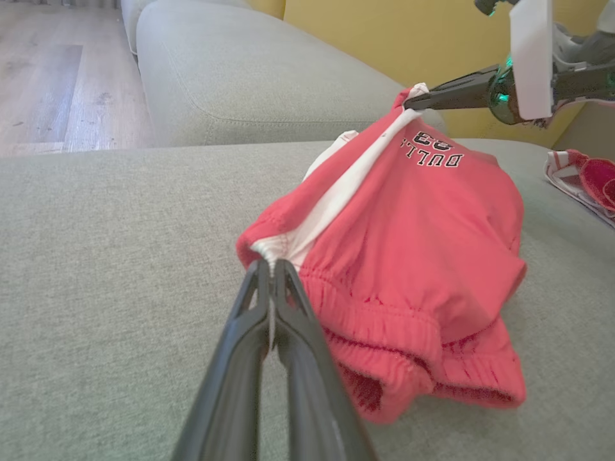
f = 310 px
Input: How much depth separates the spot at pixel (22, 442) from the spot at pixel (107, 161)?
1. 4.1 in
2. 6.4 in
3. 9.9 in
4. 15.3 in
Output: 2. 6.4 in
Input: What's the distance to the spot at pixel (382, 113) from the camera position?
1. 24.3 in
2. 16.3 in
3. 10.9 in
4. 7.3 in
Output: 1. 24.3 in
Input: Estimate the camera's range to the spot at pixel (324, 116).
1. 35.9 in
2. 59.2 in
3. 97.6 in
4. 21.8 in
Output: 4. 21.8 in
